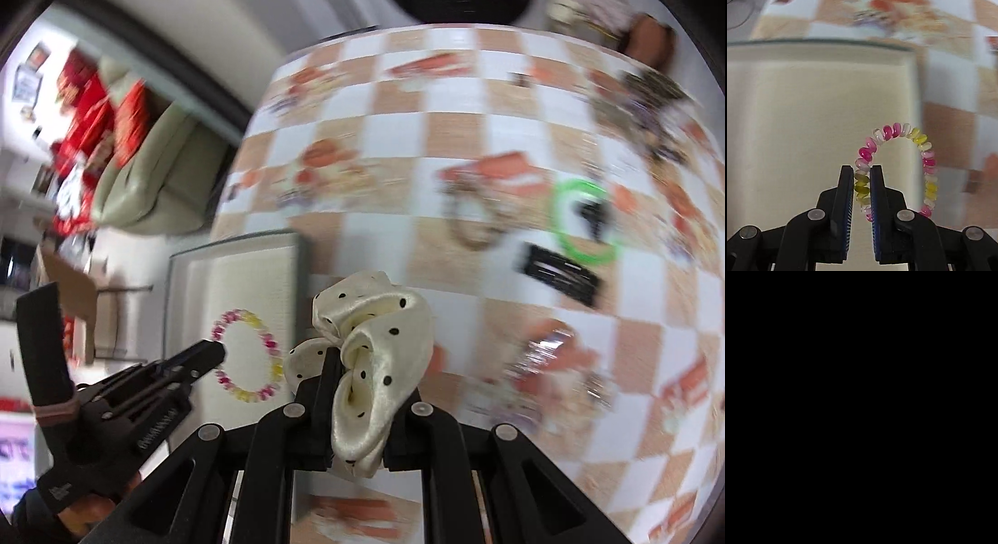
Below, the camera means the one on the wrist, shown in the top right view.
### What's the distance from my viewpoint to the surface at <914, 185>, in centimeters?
Maybe 20.2cm.

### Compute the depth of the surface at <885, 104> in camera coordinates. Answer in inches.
Somewhere near 8.2in.

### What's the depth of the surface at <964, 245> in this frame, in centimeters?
That's 6.5cm.

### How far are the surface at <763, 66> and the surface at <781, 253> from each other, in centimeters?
Roughly 19.2cm.

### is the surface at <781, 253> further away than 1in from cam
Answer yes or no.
yes

